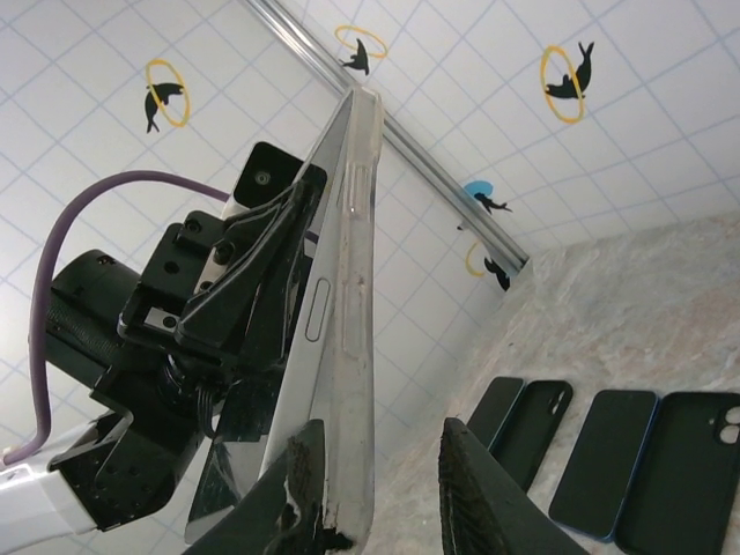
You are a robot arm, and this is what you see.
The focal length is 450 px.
Depth comparison between pixel <601, 412> and pixel <486, 281>: which is farther?
Answer: pixel <486, 281>
Depth comparison between pixel <672, 304> and pixel <664, 180>: which is farther?
Answer: pixel <664, 180>
Depth comparison between pixel <21, 149> and pixel <483, 267>: which is farther?
Answer: pixel <483, 267>
Depth estimate for pixel <45, 461>, please. Report lengths in meters.
Answer: 0.29 meters
Determine the distance from pixel <601, 412> to pixel <664, 180>. Report lengths in meters.
Answer: 0.32 meters
Roughly how far is pixel <21, 149> from pixel <45, 461> in the actual scene? Report lengths in meters.
Answer: 0.57 meters
Q: distance between pixel <486, 281> and pixel <483, 267>? Report lengths in meters.
Answer: 0.03 meters
